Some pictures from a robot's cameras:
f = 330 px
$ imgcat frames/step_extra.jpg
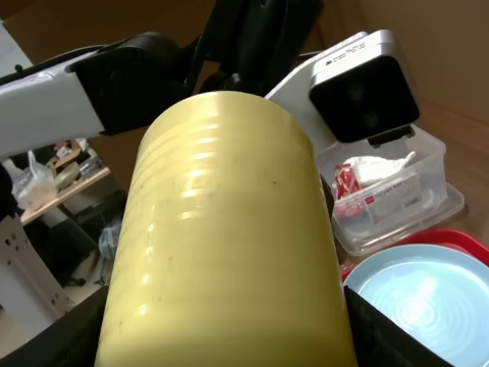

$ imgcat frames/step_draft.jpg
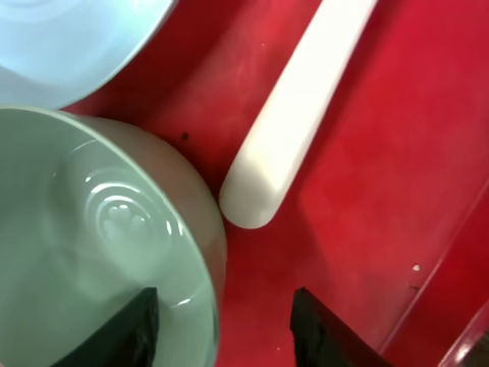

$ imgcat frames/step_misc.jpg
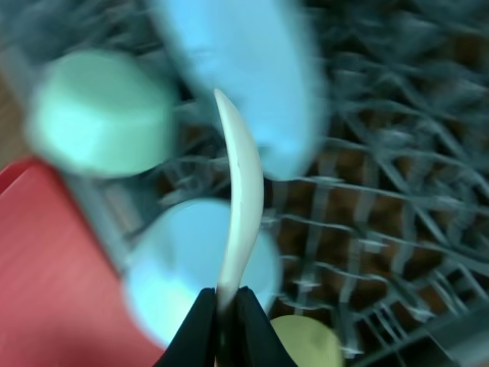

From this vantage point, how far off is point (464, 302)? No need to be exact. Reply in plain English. I'd say 0.29 meters.
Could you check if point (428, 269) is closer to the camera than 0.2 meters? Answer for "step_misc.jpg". no
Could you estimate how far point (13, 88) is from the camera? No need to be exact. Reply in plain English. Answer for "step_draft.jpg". It's about 0.13 meters away.
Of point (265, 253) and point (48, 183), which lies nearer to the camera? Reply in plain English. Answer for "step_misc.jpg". That would be point (265, 253).
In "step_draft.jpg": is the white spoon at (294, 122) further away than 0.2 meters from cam no
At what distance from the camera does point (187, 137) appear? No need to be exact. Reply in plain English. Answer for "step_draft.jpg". It's about 0.13 meters away.
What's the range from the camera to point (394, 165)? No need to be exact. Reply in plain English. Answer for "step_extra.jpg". I'd estimate 0.58 meters.
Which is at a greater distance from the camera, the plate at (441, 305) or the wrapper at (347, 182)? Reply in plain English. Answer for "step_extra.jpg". The wrapper.
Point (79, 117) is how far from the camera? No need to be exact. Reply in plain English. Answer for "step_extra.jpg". Roughly 0.24 meters from the viewpoint.
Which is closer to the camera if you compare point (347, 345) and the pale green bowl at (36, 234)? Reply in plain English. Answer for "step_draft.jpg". Point (347, 345) is nearer the lens.
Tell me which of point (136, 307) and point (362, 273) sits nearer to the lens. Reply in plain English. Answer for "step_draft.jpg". Point (136, 307) is in front.
